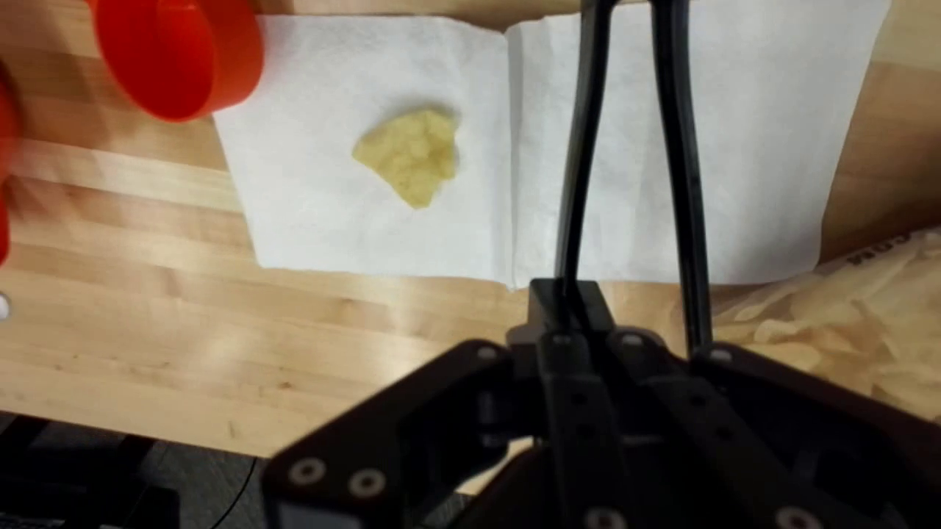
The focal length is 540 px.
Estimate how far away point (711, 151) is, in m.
0.256
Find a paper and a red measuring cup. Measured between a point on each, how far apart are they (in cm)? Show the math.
Paper: at (357, 68), depth ≈ 25.3 cm
Red measuring cup: at (181, 45), depth ≈ 24.9 cm
Gap in the image plane ≈ 8.1 cm
Depth gap = 25.3 - 24.9 = 0.4 cm
Total distance = sqrt(gap in the image plane^2 + depth gap^2) = sqrt(8.1^2 + 0.4^2) = 8.1 cm
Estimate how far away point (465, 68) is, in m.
0.247
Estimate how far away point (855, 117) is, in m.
0.239
